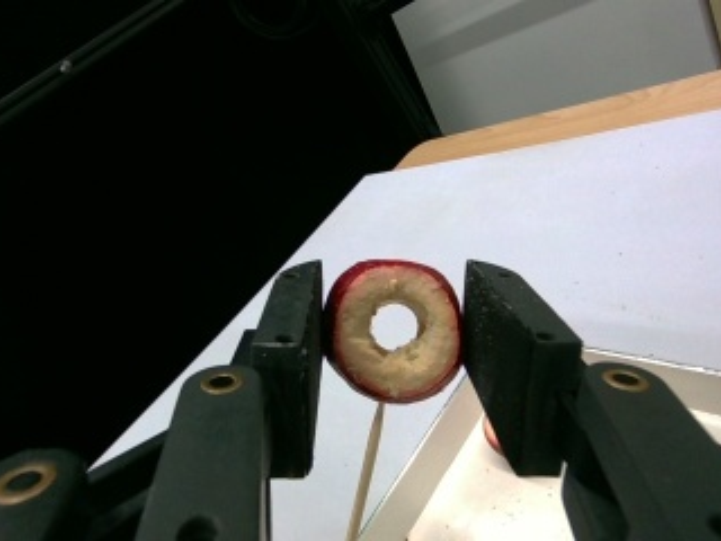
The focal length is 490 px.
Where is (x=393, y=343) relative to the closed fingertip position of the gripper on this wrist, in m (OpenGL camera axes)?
(0.015, -0.043, -0.219)

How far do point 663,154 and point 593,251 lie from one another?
9.1 centimetres

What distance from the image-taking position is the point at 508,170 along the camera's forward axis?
42.0cm

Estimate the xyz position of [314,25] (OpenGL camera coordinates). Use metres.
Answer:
(-0.121, 0.643, -1.281)

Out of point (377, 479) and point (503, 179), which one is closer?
point (377, 479)

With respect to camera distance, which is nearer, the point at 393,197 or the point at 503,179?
the point at 503,179

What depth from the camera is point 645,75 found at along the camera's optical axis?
1227 mm

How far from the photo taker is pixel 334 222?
564 millimetres

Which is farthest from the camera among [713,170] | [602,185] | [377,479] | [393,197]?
[393,197]

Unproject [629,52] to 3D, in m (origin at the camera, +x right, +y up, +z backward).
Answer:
(0.672, 0.542, -1.221)

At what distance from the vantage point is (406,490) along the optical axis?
222 millimetres

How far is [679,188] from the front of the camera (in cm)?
28.6

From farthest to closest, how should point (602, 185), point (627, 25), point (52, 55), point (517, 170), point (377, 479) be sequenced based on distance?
point (627, 25) → point (52, 55) → point (517, 170) → point (602, 185) → point (377, 479)

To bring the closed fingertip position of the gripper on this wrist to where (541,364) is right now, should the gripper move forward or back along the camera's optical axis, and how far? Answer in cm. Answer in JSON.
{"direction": "back", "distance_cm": 4.2}

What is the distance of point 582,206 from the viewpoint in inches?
12.77

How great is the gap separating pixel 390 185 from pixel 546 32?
1.055m

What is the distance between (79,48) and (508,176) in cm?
98.4

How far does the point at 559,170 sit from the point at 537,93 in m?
1.204

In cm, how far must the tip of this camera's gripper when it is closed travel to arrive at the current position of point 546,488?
13.6

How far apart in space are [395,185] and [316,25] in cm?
93.9

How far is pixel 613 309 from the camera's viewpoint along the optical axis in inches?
9.76

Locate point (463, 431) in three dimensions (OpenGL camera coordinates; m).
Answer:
(0.050, -0.078, -0.238)

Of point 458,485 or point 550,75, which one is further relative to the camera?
point 550,75

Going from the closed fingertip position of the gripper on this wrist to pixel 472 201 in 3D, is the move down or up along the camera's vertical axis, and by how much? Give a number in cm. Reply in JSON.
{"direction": "up", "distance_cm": 6.4}

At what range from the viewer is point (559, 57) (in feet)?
4.379

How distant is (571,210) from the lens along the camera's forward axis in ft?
1.075

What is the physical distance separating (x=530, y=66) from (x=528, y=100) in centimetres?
10.0
